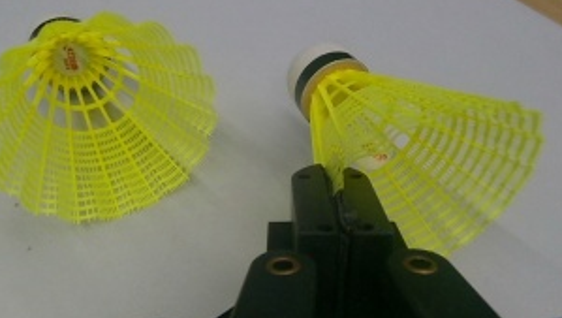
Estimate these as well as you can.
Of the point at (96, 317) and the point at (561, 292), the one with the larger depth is the point at (561, 292).
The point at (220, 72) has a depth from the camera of 18.2cm.
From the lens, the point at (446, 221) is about 13.2cm away.
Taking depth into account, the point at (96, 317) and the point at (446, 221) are 11.1cm apart.
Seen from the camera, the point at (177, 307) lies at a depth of 12.1cm.
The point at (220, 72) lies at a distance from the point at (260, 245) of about 8.4cm.
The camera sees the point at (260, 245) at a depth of 13.6cm.
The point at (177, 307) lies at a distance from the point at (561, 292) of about 13.3cm.
